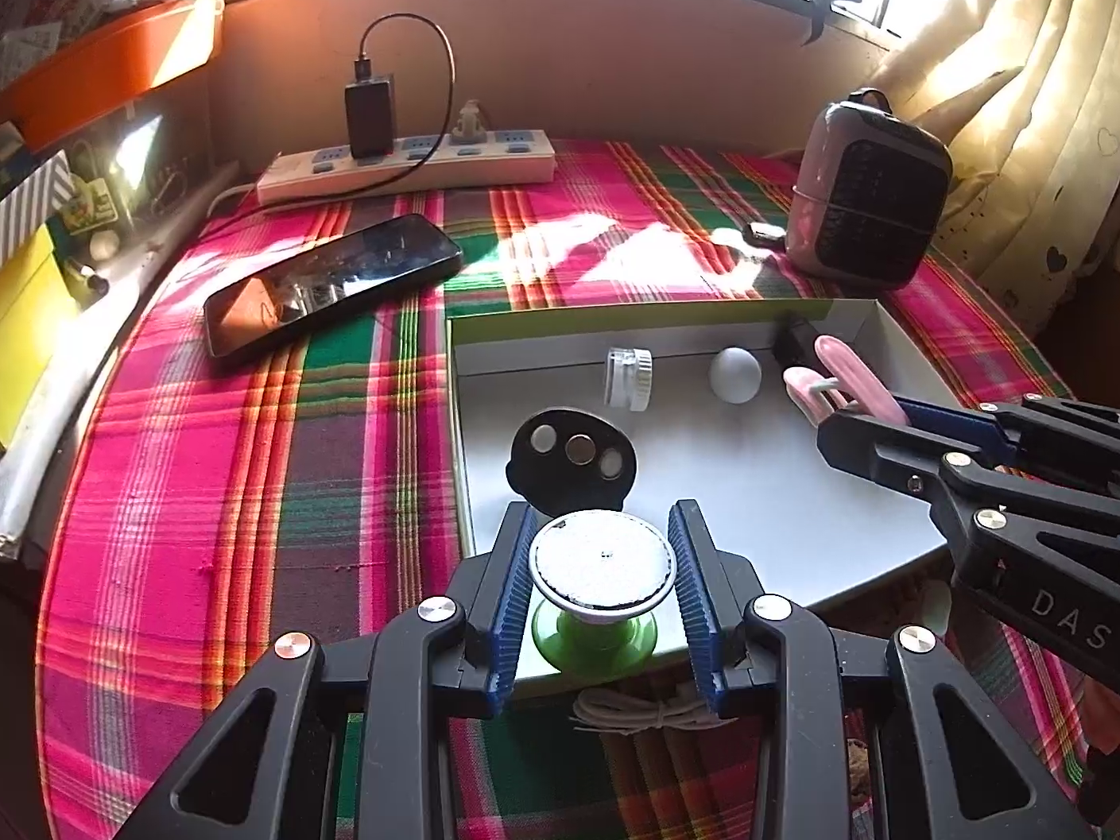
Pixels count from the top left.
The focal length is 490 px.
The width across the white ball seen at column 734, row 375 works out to 25 mm.
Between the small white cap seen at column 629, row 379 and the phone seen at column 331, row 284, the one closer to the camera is the small white cap.
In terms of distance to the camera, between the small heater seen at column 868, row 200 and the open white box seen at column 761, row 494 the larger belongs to the small heater.
